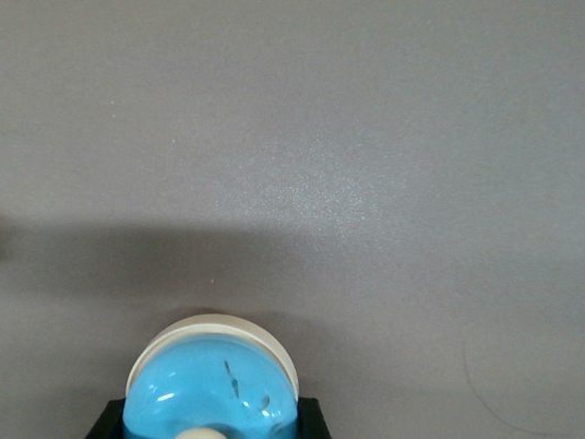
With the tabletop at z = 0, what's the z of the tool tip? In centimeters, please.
2.3 centimeters

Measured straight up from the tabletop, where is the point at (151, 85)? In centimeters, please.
0.0 centimeters

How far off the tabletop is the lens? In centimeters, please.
18.1 centimeters

